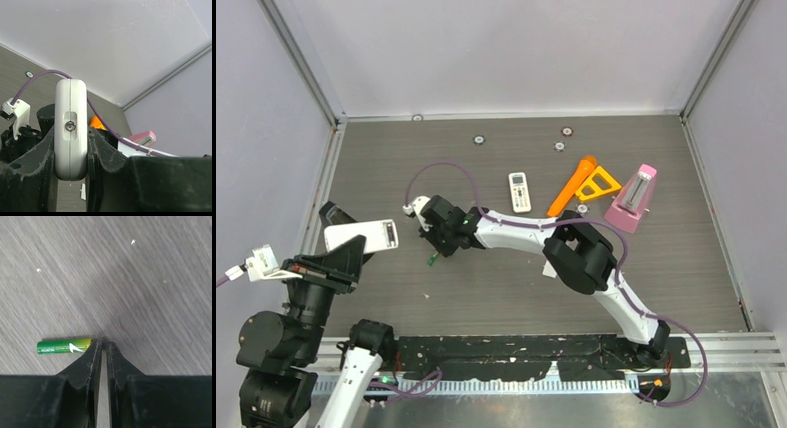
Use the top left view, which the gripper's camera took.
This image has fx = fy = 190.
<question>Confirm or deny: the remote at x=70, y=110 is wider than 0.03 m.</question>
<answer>no</answer>
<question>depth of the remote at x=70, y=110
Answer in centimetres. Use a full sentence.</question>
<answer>Along the camera's viewing axis, the remote at x=70, y=110 is 9.9 cm out.</answer>
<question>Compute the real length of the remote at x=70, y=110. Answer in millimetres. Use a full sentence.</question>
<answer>The object referred to as the remote at x=70, y=110 is roughly 53 mm long.</answer>
